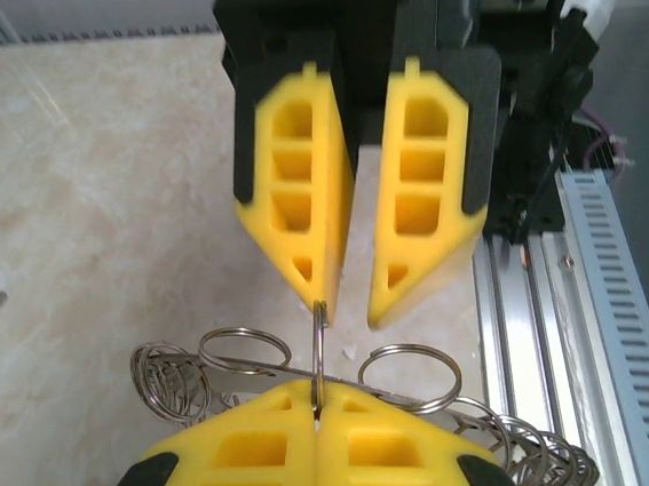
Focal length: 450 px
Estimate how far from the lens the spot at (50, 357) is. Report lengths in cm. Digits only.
38.4
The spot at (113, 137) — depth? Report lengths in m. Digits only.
0.537
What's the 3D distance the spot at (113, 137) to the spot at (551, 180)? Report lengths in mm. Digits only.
484
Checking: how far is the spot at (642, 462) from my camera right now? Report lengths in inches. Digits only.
11.7
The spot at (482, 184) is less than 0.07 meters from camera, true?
no
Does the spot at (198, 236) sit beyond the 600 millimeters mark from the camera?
no
